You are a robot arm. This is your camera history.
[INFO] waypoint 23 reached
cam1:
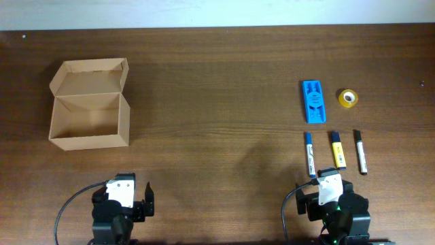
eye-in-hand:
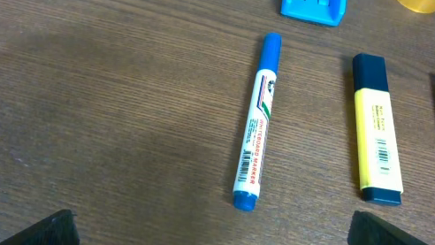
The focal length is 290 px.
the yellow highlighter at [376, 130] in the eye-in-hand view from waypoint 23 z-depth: 0.199 meters.
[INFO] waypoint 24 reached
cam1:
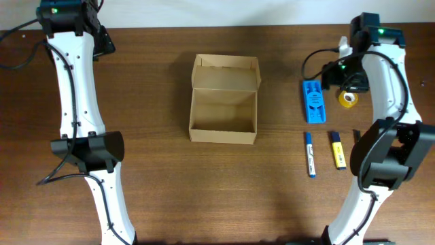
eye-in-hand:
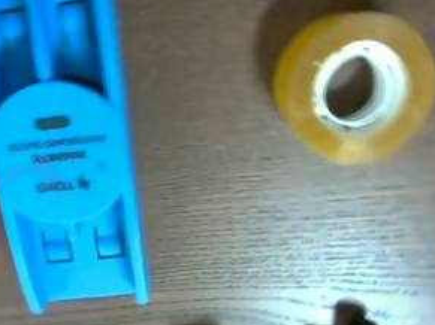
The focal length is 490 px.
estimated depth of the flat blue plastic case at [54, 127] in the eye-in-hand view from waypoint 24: 0.168 meters.
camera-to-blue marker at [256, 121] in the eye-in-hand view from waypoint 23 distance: 0.191 meters.
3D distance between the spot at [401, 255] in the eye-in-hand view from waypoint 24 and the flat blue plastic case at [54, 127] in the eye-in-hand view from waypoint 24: 0.168 meters.
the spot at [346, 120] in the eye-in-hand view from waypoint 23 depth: 0.218 meters.
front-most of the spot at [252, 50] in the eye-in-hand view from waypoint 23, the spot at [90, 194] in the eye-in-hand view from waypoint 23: The spot at [90, 194] in the eye-in-hand view from waypoint 23.
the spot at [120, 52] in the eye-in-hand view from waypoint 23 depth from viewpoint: 0.220 meters.
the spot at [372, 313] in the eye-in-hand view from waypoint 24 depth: 0.247 meters.
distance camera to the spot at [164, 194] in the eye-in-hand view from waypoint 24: 0.212 meters.
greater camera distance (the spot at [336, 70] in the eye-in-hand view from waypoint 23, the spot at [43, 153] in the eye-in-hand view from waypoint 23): The spot at [336, 70] in the eye-in-hand view from waypoint 23.
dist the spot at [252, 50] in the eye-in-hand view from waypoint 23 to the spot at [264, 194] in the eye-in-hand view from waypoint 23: 0.117 meters.
